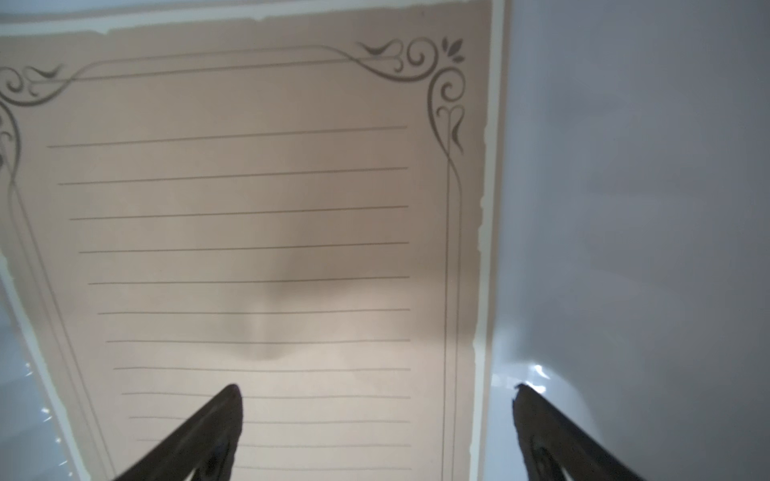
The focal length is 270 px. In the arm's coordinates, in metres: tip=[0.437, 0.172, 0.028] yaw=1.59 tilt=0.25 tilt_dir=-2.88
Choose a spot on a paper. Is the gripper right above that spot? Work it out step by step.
Paper: at (242, 172)
Going straight down, the gripper lands at: (380, 370)
Offset right in the picture ≈ -0.048 m
Offset up in the picture ≈ 0.071 m
Picture right, in the arm's axes = (cos(yaw), sin(yaw)) = (cos(1.59), sin(1.59)) = (-0.019, 1.000)
Picture up, in the arm's axes = (-sin(yaw), cos(yaw)) = (-1.000, -0.019)
Move = offset right * picture right + offset up * picture up = -0.048 * (-0.019, 1.000) + 0.071 * (-1.000, -0.019) = (-0.070, -0.049) m
Goal = tip + move = (0.437, 0.172) + (-0.070, -0.049) = (0.367, 0.123) m
Length of the move = sqrt((-0.070)^2 + (-0.049)^2) = 0.085 m
Lined up (within 0.02 m)? 0.085 >= 0.02, so no
